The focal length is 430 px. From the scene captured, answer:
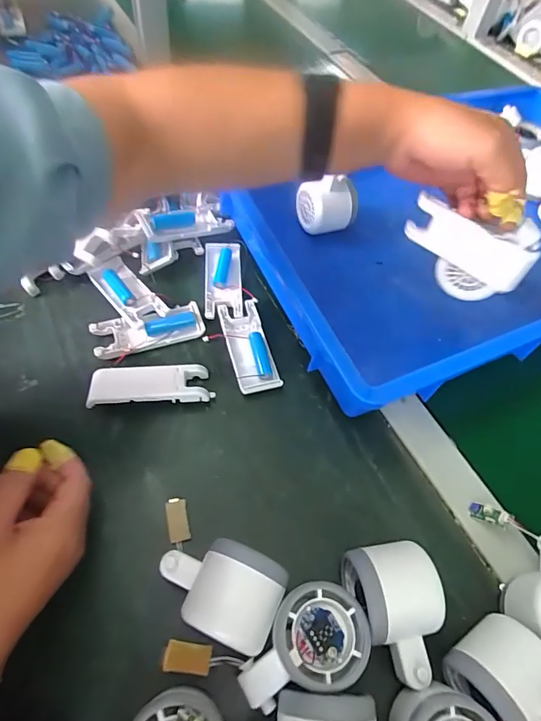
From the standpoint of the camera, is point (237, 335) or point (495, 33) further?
point (495, 33)

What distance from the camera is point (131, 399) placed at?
37.6 centimetres

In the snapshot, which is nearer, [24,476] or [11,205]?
[11,205]

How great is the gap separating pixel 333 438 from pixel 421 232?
19.9cm

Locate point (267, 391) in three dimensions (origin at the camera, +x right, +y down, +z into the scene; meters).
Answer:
(-0.003, 0.029, 0.405)

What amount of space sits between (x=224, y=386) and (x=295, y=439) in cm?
8.6

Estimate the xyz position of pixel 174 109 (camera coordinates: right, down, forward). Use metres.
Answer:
(-0.063, -0.167, 0.283)

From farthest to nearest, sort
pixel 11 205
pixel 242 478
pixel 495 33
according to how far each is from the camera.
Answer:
1. pixel 495 33
2. pixel 242 478
3. pixel 11 205

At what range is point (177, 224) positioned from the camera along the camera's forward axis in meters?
0.477

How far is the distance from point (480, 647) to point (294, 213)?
0.438 meters

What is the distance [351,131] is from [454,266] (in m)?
0.155

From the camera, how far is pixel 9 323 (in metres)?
0.426

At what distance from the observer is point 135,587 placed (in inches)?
12.17

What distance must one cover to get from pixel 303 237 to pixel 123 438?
0.999ft

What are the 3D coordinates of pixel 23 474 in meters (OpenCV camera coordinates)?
(-0.165, 0.076, 0.285)

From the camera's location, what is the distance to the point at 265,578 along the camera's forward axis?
276 millimetres

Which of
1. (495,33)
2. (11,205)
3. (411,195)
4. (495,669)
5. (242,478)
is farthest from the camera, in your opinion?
(495,33)

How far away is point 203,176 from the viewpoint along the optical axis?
12.72 inches

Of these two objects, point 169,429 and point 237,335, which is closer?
point 169,429

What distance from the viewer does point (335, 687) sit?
0.823 feet

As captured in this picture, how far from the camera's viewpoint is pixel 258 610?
0.875 ft

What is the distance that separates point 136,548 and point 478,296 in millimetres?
361

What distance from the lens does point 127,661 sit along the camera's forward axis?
0.916 ft
